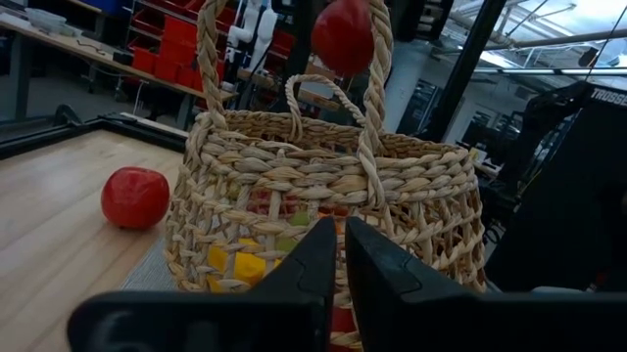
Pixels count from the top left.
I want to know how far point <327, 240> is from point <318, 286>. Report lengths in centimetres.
2.5 centimetres
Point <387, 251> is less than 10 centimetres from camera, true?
yes
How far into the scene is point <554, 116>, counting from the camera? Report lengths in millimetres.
904 millimetres
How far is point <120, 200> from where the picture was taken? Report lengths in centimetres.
35.9 centimetres
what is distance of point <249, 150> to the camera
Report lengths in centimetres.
18.4 centimetres
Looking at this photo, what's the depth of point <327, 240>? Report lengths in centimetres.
8.5 centimetres
